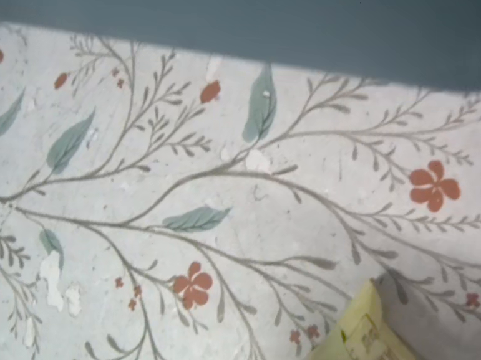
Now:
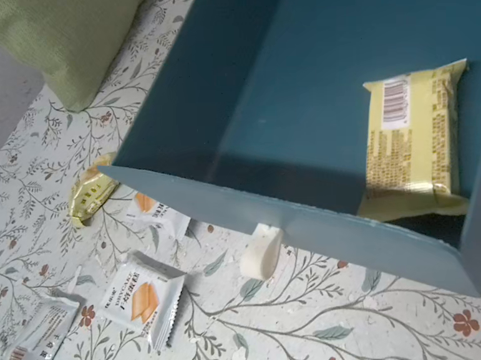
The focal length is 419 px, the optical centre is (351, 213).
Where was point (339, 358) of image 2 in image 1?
[207, 263]
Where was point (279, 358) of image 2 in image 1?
[111, 267]
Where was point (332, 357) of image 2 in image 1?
[196, 263]
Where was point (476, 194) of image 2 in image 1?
out of view
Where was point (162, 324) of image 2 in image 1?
out of view
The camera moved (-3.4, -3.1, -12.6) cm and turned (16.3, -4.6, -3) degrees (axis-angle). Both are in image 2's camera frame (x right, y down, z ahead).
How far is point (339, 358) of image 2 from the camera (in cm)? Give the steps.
Same point in image 1: (207, 263)
Lens distortion: small, but non-square pixels can throw off triangulation
Estimated depth ≈ 26.7 cm
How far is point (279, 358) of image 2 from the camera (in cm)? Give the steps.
Same point in image 1: (111, 267)
Lens distortion: small, but non-square pixels can throw off triangulation
Estimated depth ≈ 28.4 cm
